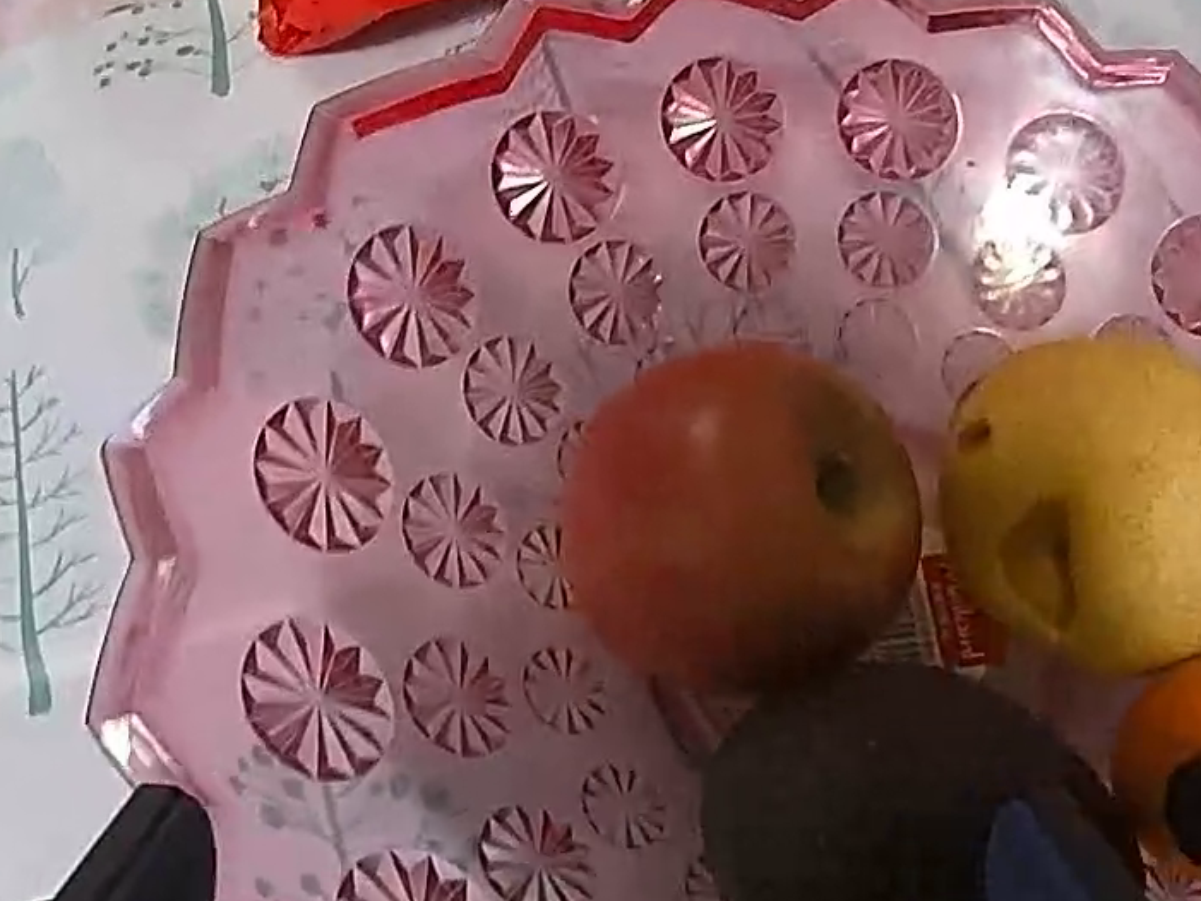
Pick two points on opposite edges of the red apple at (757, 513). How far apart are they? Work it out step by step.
Actual span ~ 6.7 cm
Edge pixels: (562, 568), (914, 470)
Span in pixels = sqrt((914 - 562)**2 + (568 - 470)**2) = 365 px
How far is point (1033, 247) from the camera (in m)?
0.234
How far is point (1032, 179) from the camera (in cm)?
23.0
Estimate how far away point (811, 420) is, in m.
0.179
